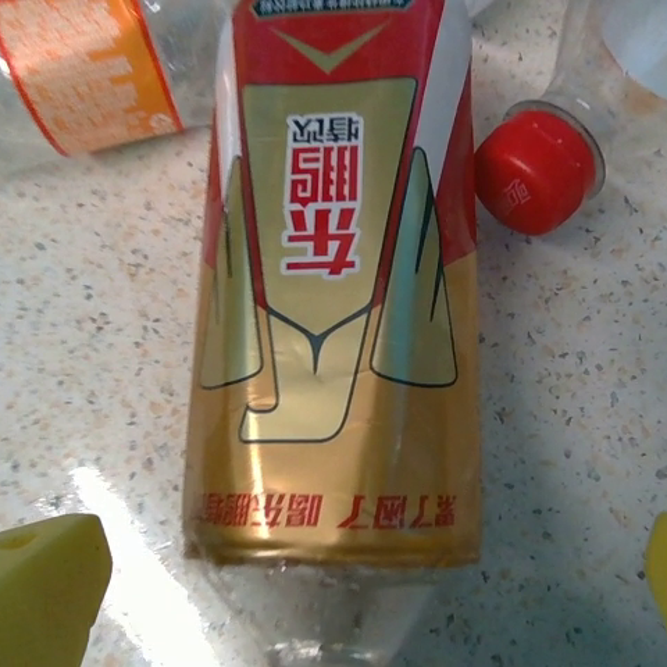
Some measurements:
Question: Robot self-check: advance 0.038 m in gripper direction; still short of the red cap seen at (x=537, y=170)? (yes/no)
Answer: yes

Question: Need the left-right offset of the red-and-gold bottle seen at (x=338, y=320) wrt the fingertips. (Unit: m)
Answer: 0.007 to the left

Question: I need to center on the orange-labelled bottle seen at (x=74, y=70). Shift left or right?
Answer: left

Question: Estimate how far the red cap seen at (x=537, y=170) sits to the left or right of the gripper tips. (Unit: m)
Answer: 0.040 to the right

Question: How far from the camera would you say the red-and-gold bottle seen at (x=338, y=320) is in m? Digits only.
Answer: 0.103

Question: fingertips to the orange-labelled bottle seen at (x=74, y=70), forward component along the tool axis only in m? Digits only.
Answer: 0.107

Question: wrist camera: gripper needs up or down to point at the red-and-gold bottle seen at (x=338, y=320)?
Answer: up

Question: I want to point straight at the red cap seen at (x=537, y=170). In my camera view, up or down?
Answer: up

